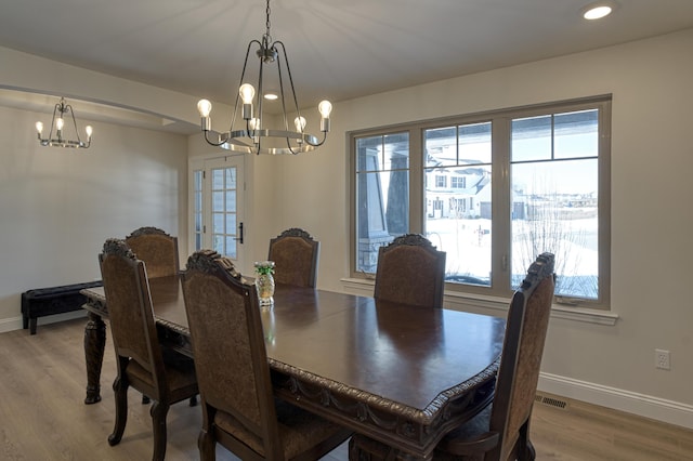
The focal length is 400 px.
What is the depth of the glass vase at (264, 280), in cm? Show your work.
Endpoints: (264, 261), (265, 306)
Physical span ≈ 27.4 cm
Apparent span = √((265 - 264)² + (306 - 261)²) = 45 px
Distance from the camera = focal length · physical span / apparent span = 400 · 27.4 / 45 = 243.6 cm
